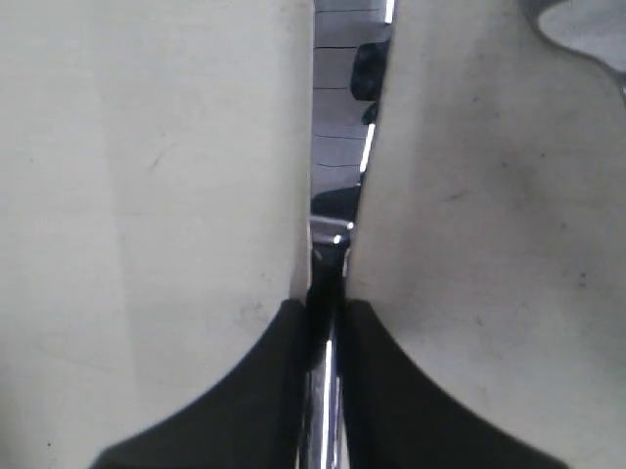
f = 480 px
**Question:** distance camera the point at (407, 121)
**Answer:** 0.105 m

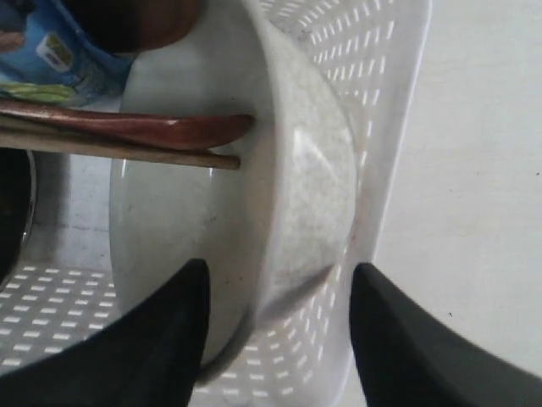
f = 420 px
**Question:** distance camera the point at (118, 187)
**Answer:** 0.189 m

